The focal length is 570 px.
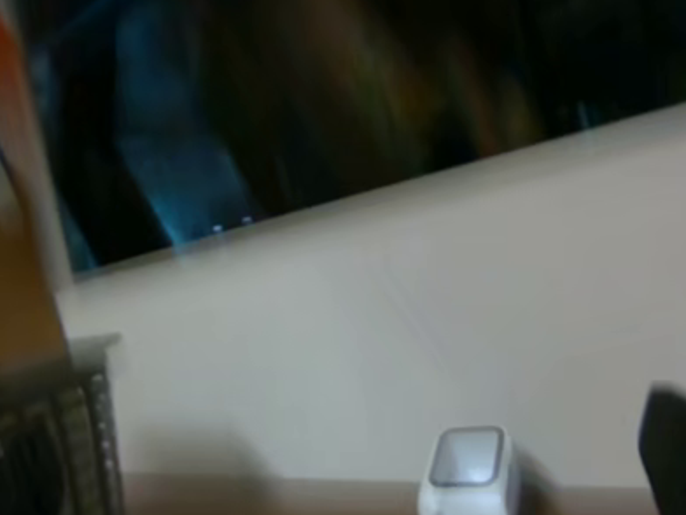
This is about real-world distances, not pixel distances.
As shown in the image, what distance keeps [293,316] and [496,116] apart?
0.38 metres

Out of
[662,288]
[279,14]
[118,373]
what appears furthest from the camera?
[118,373]

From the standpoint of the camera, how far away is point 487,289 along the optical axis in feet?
2.13

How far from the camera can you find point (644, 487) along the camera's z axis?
593 mm

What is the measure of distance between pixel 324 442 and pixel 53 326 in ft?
2.03

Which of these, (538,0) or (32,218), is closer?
(538,0)

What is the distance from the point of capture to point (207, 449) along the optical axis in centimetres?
92.1

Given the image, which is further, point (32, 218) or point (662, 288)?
point (32, 218)

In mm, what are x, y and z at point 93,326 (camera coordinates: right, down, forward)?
(-456, 126, 1032)

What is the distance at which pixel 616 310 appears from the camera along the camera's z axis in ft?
1.91

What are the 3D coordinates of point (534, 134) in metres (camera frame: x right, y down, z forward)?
(0.209, -0.135, 0.619)

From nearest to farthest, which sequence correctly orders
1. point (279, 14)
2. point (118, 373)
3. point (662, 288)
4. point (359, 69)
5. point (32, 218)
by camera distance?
point (662, 288) → point (359, 69) → point (279, 14) → point (118, 373) → point (32, 218)

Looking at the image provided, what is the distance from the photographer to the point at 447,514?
0.55 meters

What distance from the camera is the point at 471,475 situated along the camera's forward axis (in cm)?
56.6

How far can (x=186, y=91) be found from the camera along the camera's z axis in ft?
2.82

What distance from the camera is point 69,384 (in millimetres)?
592

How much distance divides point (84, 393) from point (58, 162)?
0.59 metres

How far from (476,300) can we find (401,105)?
25.1cm

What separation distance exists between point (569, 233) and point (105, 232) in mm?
767

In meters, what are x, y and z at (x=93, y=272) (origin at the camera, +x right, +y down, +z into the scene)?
(-0.454, 0.027, 1.025)

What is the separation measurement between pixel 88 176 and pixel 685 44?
0.91 metres

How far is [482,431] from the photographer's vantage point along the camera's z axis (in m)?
0.62
